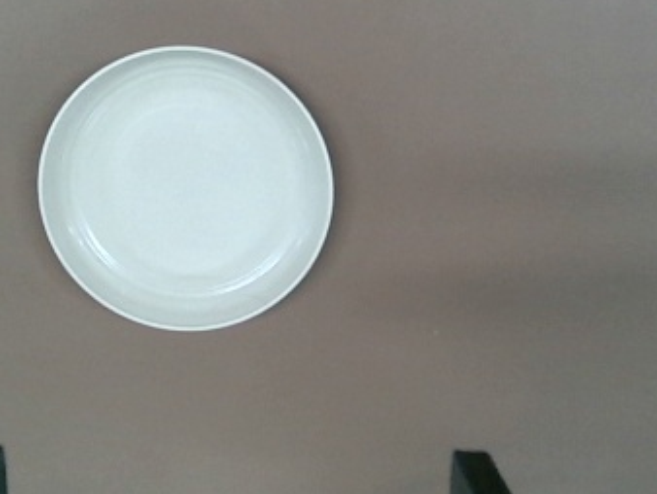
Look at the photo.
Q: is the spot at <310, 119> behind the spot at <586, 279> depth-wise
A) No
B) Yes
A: A
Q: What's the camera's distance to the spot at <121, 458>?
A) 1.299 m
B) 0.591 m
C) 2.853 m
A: B
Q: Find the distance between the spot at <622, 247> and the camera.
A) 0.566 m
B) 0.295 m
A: A
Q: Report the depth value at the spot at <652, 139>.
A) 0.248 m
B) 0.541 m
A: B
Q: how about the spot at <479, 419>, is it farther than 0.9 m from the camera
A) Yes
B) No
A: B
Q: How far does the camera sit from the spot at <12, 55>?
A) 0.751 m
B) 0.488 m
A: B
